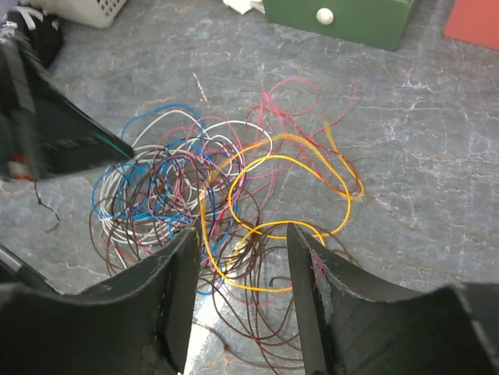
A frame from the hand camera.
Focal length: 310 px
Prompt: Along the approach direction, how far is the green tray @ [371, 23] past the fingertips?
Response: Looks like 295 mm.

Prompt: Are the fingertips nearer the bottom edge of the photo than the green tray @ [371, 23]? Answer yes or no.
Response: Yes.

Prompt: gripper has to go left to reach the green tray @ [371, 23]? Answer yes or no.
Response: No.

